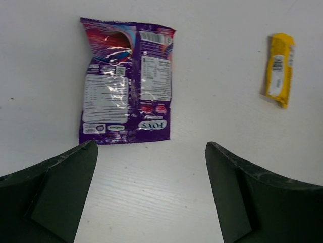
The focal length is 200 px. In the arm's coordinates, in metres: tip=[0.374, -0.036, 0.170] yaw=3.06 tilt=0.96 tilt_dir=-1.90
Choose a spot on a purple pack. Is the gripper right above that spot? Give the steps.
Purple pack: pixel (127, 81)
Going straight down, the gripper lands at: (122, 138)
Gap right in the image ≈ 0.002 m
Gap up in the image ≈ 0.075 m
Image right, in the arm's axes = (cos(yaw), sin(yaw)) = (cos(3.06), sin(3.06)) = (-0.997, 0.082)
Image up, in the arm's axes = (-sin(yaw), cos(yaw)) = (-0.082, -0.997)
Move = gap right × image right + gap up × image up = 0.002 × (-0.997, 0.082) + 0.075 × (-0.082, -0.997) = (-0.008, -0.075) m
Goal = tip + move = (0.374, -0.036) + (-0.008, -0.075) = (0.366, -0.111) m
Distance to move = √((-0.008)² + (-0.075)²) = 0.075 m
Lined up (within 0.02 m)? 0.075 ≥ 0.02, so no
